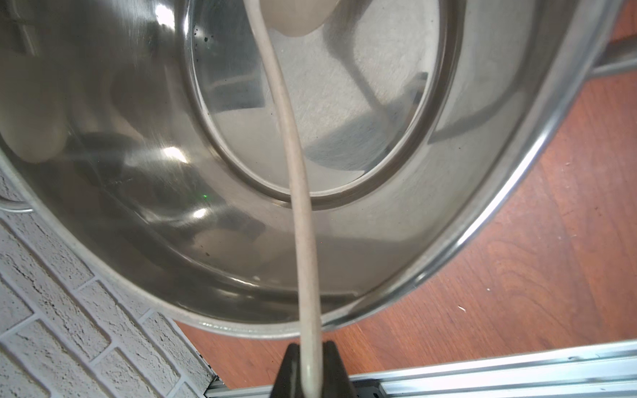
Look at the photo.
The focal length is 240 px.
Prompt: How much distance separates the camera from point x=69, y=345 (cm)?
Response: 37.8 cm

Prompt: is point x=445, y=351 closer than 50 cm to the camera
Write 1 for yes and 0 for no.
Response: 1

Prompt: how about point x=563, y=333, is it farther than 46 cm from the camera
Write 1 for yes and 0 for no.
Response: 0

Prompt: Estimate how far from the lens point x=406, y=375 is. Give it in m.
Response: 0.327 m

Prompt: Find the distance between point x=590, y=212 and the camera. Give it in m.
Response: 0.203 m

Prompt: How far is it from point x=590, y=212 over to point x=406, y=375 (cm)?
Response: 27.1 cm

